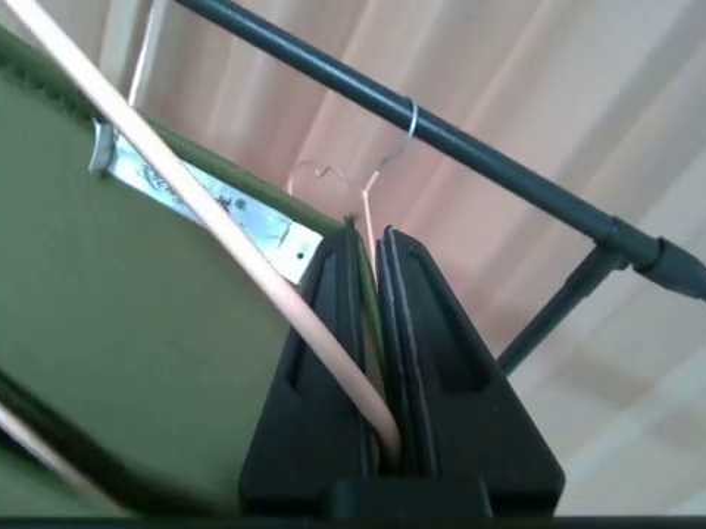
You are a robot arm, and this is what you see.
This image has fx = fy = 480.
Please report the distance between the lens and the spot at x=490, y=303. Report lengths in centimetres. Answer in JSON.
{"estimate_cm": 68.0}
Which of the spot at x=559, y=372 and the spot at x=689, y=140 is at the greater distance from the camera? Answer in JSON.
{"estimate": "spot at x=559, y=372"}
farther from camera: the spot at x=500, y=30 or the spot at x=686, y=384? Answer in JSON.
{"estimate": "spot at x=686, y=384"}
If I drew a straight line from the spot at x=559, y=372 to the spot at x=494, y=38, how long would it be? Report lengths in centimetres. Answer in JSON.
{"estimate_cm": 47.0}
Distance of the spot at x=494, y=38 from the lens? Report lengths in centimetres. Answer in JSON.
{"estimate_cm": 52.5}
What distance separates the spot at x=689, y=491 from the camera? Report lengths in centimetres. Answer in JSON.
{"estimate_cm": 73.8}
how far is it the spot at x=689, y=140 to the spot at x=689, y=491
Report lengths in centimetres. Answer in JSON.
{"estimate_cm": 55.0}
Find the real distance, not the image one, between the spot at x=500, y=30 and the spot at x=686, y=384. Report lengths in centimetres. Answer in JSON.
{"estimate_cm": 52.8}
